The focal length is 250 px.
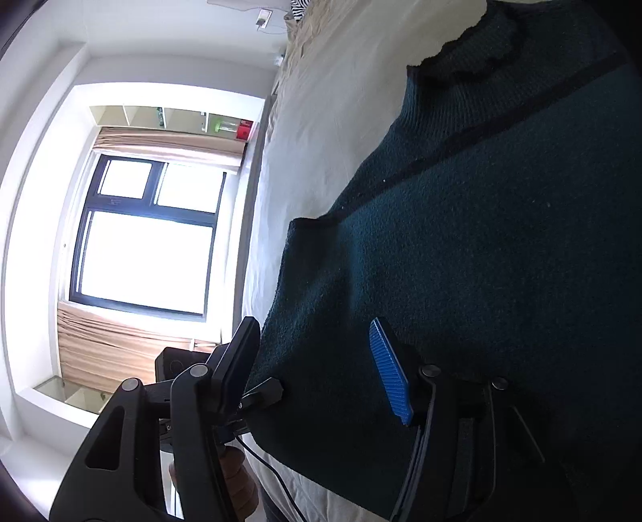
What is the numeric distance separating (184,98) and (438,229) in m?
2.202

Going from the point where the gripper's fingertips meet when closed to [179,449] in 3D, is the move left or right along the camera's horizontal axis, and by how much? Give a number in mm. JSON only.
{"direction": "left", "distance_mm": 35}

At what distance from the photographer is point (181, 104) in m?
1.567

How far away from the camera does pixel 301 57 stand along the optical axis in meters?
0.618

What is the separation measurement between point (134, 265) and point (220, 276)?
96.7cm

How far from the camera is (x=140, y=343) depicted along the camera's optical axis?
1.871 meters

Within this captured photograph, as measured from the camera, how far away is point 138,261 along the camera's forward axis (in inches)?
81.56

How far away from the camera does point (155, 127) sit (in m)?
1.846

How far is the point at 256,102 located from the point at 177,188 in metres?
1.228

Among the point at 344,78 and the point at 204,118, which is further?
the point at 204,118

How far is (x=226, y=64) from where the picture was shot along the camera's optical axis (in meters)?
1.481

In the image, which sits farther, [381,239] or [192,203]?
[192,203]

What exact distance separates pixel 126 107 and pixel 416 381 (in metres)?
2.787

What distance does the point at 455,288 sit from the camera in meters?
0.117

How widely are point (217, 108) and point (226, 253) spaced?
4.308 ft

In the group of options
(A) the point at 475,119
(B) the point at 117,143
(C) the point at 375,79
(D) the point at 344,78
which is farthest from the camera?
(B) the point at 117,143

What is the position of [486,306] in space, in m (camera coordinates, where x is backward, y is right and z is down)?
(-0.099, 0.083, 0.022)

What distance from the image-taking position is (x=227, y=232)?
2260mm

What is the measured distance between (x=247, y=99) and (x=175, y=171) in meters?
1.150

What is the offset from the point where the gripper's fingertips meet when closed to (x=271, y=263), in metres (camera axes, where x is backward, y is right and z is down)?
(-0.366, -0.090, -0.032)

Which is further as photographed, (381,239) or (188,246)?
(188,246)

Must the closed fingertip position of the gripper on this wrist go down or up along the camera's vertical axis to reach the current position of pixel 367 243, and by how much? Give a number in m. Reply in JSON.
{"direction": "up", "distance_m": 0.049}

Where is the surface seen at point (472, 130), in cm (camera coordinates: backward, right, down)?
(-11.1, 9.3, -7.7)

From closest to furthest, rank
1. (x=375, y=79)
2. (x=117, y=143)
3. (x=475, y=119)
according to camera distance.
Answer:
(x=475, y=119) → (x=375, y=79) → (x=117, y=143)

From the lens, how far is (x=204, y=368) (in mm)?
77

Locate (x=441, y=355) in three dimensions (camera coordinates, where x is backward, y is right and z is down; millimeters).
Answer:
(-115, 68, 51)

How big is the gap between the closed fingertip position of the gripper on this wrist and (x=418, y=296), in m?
0.063
